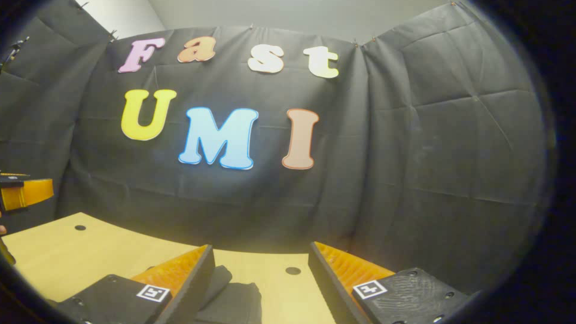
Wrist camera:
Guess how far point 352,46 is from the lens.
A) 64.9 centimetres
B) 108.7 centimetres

B

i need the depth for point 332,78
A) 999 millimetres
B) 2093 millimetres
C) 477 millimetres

A

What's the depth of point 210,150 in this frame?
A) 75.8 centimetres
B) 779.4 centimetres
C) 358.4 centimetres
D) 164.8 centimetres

A

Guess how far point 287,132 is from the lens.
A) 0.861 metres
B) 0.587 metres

A

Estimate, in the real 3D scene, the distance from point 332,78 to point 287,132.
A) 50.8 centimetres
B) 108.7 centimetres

A

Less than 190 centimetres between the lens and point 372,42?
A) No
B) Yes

B

